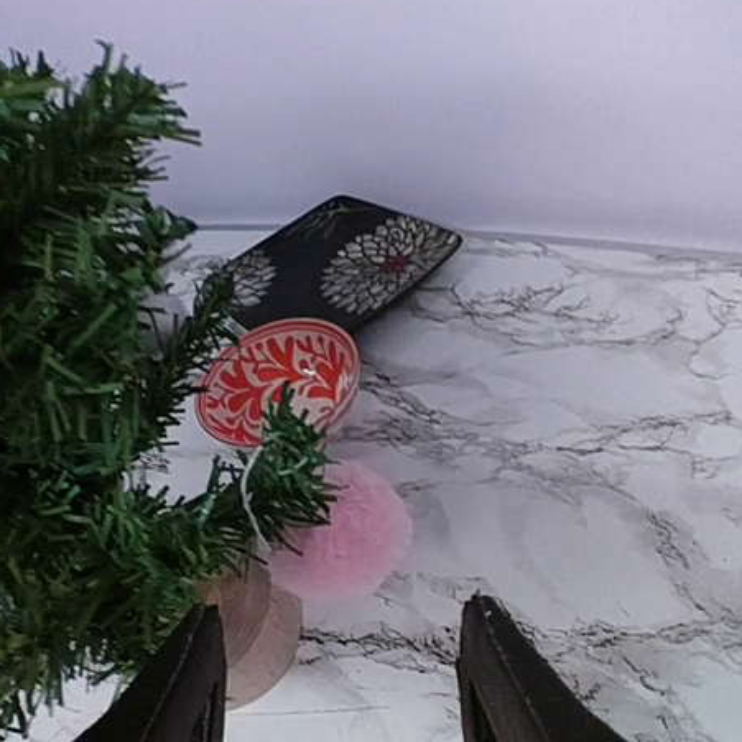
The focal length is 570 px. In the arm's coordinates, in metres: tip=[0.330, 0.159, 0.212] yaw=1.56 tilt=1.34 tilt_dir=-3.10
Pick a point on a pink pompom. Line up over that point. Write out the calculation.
Pink pompom: at (352, 553)
Going straight down, the gripper lands: below the picture
Gap right in the picture ≈ -0.017 m
Gap up in the picture ≈ 0.068 m
Picture right, in the arm's axes = (cos(yaw), sin(yaw)) = (cos(1.56), sin(1.56)) = (0.011, 1.000)
Picture up, in the arm's axes = (-sin(yaw), cos(yaw)) = (-1.000, 0.011)
Move = gap right × picture right + gap up × picture up = -0.017 × (0.011, 1.000) + 0.068 × (-1.000, 0.011) = (-0.068, -0.016) m
Target = tip + move = (0.330, 0.159) + (-0.068, -0.016) = (0.262, 0.143) m
Distance to move = √((-0.068)² + (-0.016)²) = 0.070 m
Already lined up (within 0.02 m)? 0.070 ≥ 0.02, so no
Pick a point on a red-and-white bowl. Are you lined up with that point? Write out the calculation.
Red-and-white bowl: at (305, 354)
Going straight down, the gripper lands: below the picture
Gap right in the picture ≈ -0.063 m
Gap up in the picture ≈ 0.276 m
Picture right, in the arm's axes = (cos(yaw), sin(yaw)) = (cos(1.56), sin(1.56)) = (0.011, 1.000)
Picture up, in the arm's axes = (-sin(yaw), cos(yaw)) = (-1.000, 0.011)
Move = gap right × picture right + gap up × picture up = -0.063 × (0.011, 1.000) + 0.276 × (-1.000, 0.011) = (-0.277, -0.060) m
Target = tip + move = (0.330, 0.159) + (-0.277, -0.060) = (0.053, 0.099) m
Distance to move = √((-0.277)² + (-0.060)²) = 0.283 m
Lined up (within 0.02 m)? 0.283 ≥ 0.02, so no
